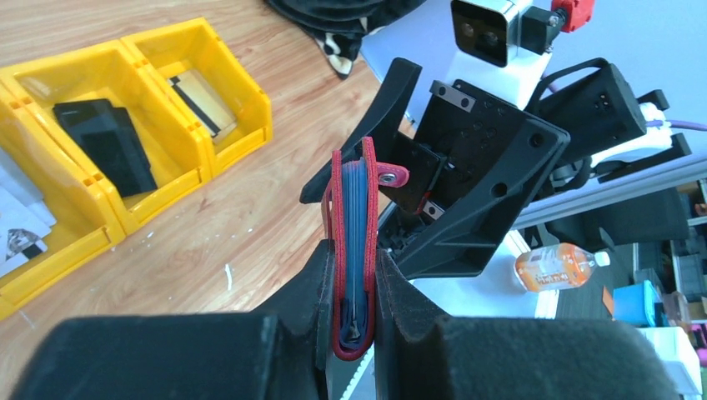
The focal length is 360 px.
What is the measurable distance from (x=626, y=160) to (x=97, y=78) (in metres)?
0.654

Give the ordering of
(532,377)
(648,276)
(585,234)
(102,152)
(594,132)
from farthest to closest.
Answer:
(648,276) > (585,234) > (102,152) > (594,132) > (532,377)

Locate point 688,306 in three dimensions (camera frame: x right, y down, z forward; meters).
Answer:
(3.394, 1.059, 3.678)

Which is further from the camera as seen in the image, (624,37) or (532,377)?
(624,37)

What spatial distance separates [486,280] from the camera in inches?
33.06

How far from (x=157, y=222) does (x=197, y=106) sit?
0.176 m

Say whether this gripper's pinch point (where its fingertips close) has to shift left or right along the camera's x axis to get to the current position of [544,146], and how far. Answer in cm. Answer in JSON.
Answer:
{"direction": "right", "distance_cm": 9.8}

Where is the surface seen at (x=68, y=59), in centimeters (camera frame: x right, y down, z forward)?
(-29.4, -14.6, 35.9)

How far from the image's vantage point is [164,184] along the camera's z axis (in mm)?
450

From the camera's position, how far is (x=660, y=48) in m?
0.609

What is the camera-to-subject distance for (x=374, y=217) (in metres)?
0.121

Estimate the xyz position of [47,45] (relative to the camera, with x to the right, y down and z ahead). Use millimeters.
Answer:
(-367, -186, 417)

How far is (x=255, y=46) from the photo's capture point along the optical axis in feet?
2.025

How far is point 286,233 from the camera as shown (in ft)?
1.776

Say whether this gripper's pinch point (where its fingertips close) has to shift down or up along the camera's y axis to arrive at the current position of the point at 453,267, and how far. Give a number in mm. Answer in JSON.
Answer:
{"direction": "down", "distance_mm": 20}

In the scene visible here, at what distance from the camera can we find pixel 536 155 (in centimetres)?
18.9

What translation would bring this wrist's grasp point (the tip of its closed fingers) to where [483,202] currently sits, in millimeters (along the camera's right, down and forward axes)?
(67, -19, 44)

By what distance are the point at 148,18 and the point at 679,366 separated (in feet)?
13.033

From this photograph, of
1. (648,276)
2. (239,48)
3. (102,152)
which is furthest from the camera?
(648,276)

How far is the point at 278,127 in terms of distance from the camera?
59.3 cm

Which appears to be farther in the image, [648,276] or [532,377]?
[648,276]

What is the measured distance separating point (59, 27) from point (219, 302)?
387 mm

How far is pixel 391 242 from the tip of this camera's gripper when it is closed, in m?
0.519

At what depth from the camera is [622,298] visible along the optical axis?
11.875ft

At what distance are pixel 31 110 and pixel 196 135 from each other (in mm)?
143

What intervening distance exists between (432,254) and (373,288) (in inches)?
4.45
